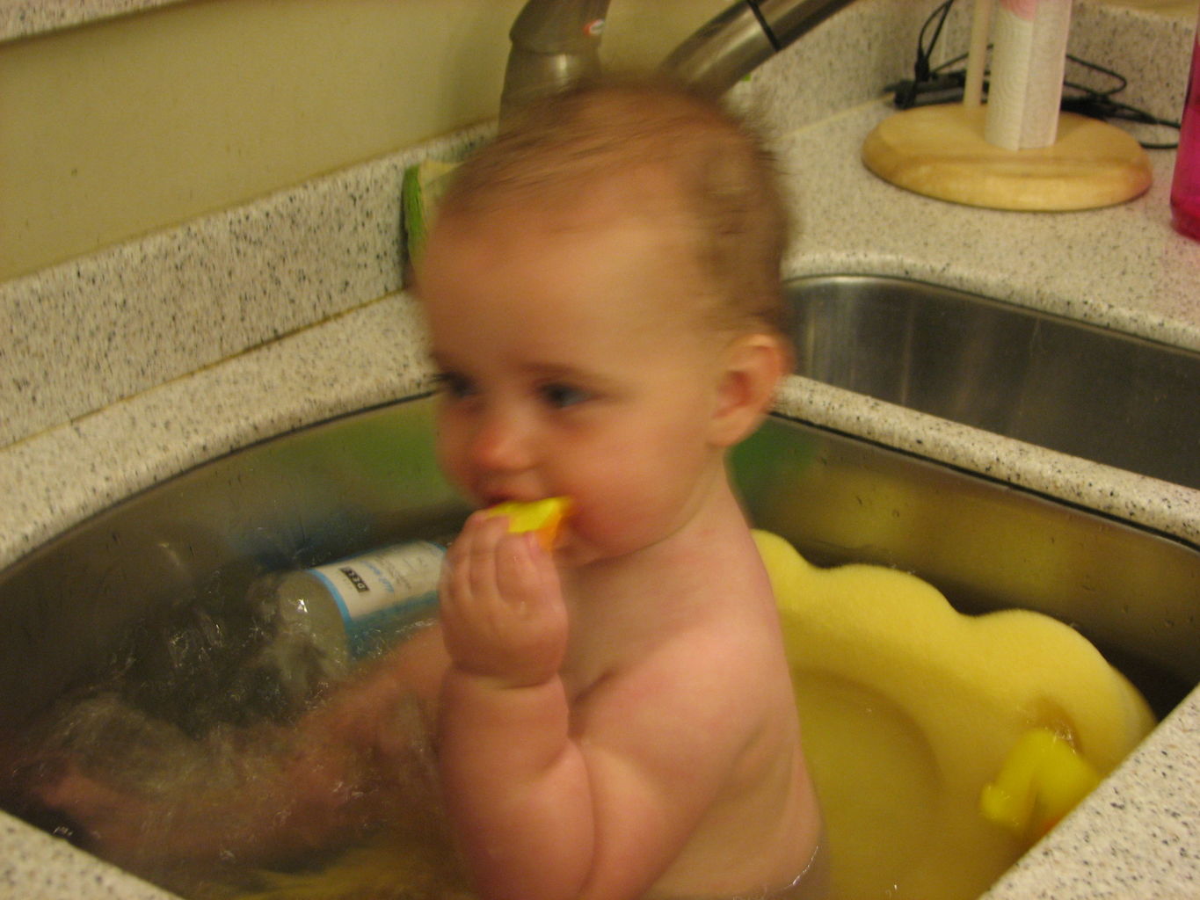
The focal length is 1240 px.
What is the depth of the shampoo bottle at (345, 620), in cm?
87.4
